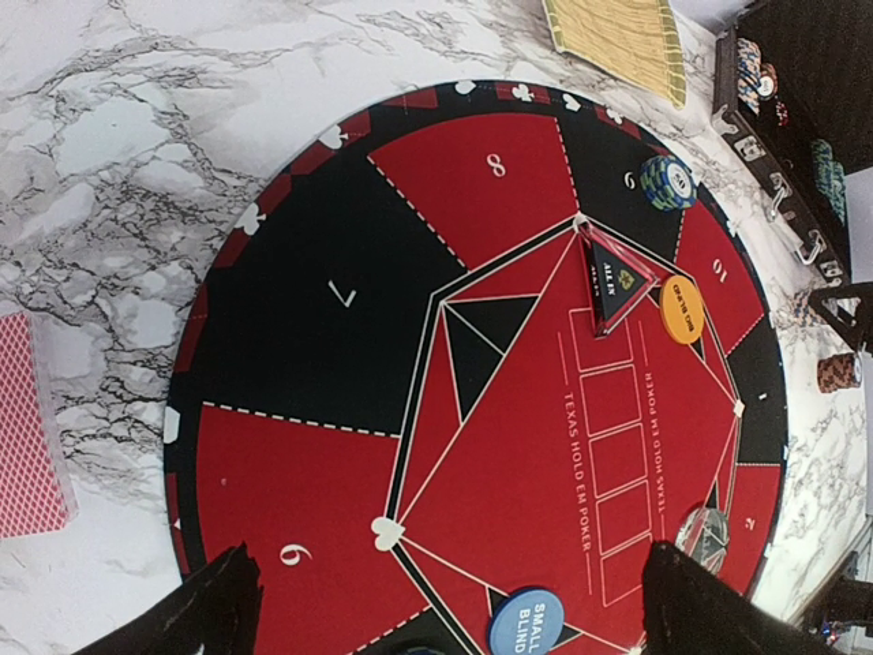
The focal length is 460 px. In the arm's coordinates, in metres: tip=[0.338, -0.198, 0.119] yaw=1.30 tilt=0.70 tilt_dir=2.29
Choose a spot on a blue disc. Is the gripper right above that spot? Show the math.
Blue disc: pixel (528, 621)
Where the gripper would land: (346, 491)
Gap right in the picture: about 0.094 m
Gap up in the picture: about -0.083 m
Picture right, in the arm's axes = (cos(yaw), sin(yaw)) = (cos(1.30), sin(1.30)) = (0.267, 0.964)
Picture up, in the arm's axes = (-sin(yaw), cos(yaw)) = (-0.964, 0.267)
Move = gap right * picture right + gap up * picture up = 0.094 * (0.267, 0.964) + (-0.083) * (-0.964, 0.267) = (0.105, 0.068) m
New position = tip + move = (0.338, -0.198) + (0.105, 0.068) = (0.443, -0.130) m
Length of the move = sqrt(0.105^2 + 0.068^2) = 0.125 m
Lined up (within 0.02 m)? 0.125 >= 0.02, so no
